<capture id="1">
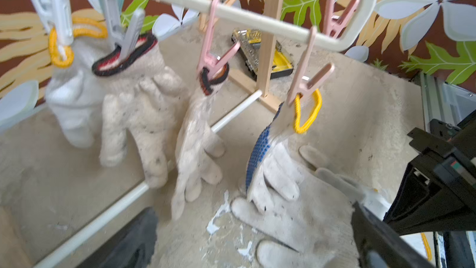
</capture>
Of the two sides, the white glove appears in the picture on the left.
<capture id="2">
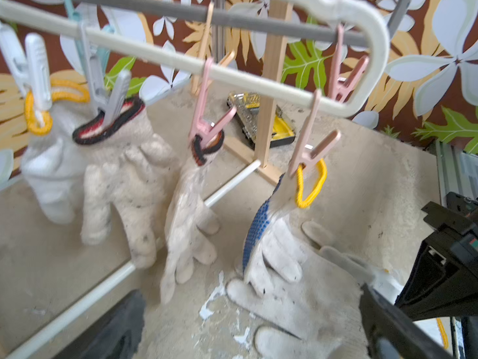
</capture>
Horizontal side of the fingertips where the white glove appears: left
